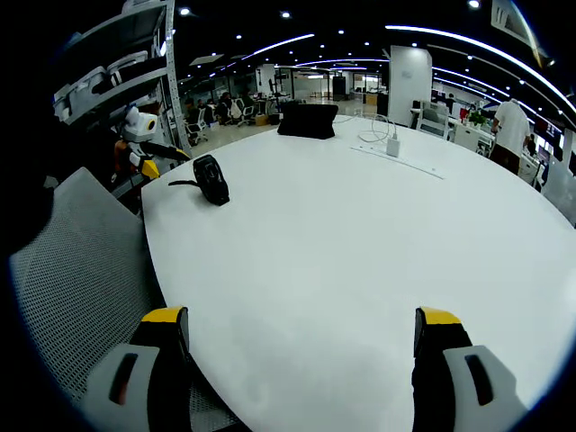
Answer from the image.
- Distance (pixel (282, 82), pixel (360, 377)) (cm): 654.1
- further back: pixel (360, 377) or pixel (282, 82): pixel (282, 82)
- pixel (211, 161) vs pixel (162, 275) closest: pixel (162, 275)
- viewer distance to pixel (393, 216) (cm): 28.6
- pixel (193, 192) distance from lens (cm): 40.7
- pixel (452, 211) depth (from camera) (cm): 28.5
